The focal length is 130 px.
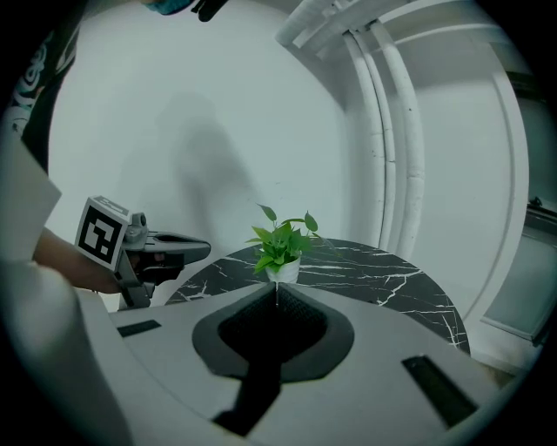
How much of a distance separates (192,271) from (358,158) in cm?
117.7

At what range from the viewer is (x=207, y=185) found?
1.612 feet

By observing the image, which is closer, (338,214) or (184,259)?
(184,259)

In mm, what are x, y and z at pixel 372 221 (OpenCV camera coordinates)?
(511, 5, 631)

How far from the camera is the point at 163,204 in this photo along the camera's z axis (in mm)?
414

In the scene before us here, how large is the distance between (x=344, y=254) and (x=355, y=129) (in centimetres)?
87.5

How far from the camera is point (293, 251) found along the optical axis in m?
0.311

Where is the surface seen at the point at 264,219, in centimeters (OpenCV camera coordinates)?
(-7.0, -0.4, 64.3)

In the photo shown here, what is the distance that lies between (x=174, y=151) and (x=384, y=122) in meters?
0.941

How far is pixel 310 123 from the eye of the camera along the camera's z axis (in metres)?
0.660

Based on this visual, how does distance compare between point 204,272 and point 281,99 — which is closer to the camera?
point 204,272

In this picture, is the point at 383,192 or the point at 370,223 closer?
the point at 383,192

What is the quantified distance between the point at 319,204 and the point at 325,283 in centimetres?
54.6

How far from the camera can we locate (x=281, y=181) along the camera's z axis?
648 millimetres

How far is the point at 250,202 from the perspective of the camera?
0.594 meters

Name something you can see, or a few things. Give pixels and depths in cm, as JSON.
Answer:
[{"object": "plant", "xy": [283, 237], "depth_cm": 33.6}]

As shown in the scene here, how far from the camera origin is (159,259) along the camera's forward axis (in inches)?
5.36

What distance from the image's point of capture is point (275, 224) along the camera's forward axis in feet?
2.207
